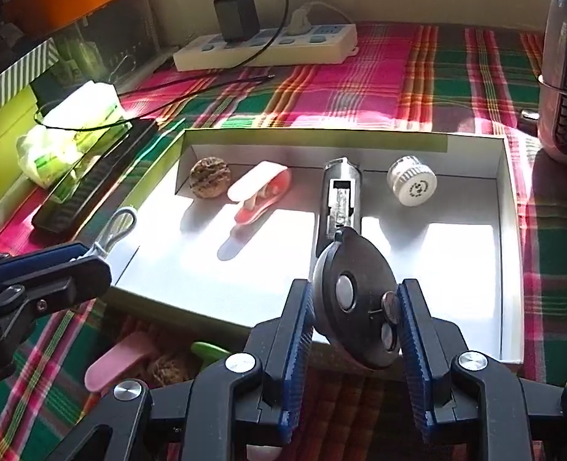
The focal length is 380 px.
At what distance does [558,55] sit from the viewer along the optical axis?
0.17 metres

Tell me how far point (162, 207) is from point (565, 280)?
27.7 cm

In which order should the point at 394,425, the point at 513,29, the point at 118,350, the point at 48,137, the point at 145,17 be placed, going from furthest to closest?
the point at 145,17 > the point at 513,29 > the point at 48,137 > the point at 118,350 > the point at 394,425

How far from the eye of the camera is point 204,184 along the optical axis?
263 millimetres

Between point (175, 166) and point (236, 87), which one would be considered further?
point (236, 87)

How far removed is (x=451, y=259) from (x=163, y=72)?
0.50 meters

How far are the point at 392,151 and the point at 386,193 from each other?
2.8cm

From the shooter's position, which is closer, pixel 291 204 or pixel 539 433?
pixel 539 433

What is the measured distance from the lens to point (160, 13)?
1.892 feet

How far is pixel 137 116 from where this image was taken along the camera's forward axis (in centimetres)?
42.6

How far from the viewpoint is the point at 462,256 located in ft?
0.64

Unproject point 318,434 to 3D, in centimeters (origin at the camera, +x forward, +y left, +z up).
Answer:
(15.6, -1.2, -9.4)

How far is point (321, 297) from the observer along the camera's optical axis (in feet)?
0.33

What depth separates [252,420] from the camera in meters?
0.07

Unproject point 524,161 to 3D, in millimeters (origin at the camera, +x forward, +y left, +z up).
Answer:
(230, -173, 48)

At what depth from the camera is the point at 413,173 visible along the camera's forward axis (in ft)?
0.69

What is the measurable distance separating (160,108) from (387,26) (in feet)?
1.06
